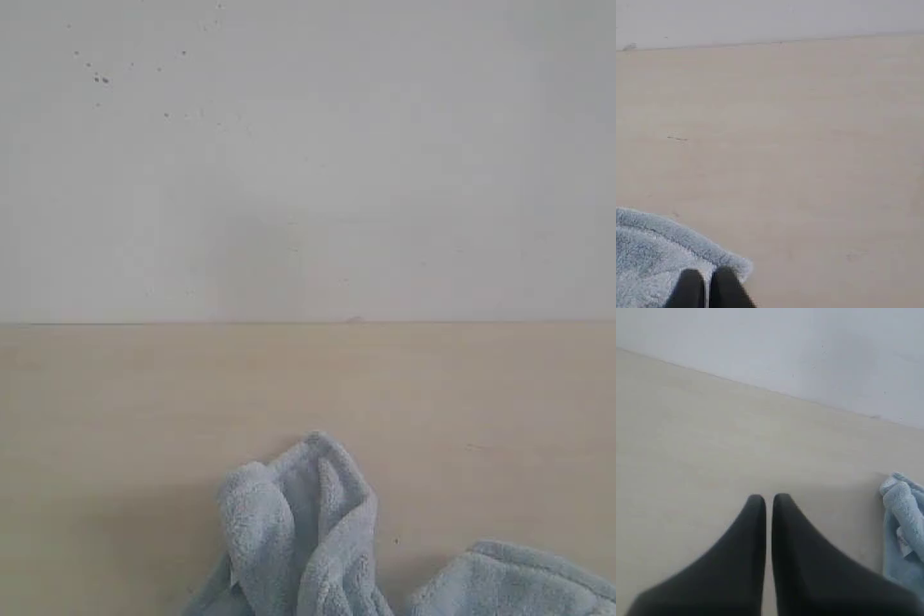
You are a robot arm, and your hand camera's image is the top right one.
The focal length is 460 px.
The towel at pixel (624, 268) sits 20.9cm from the gripper's fingertips.
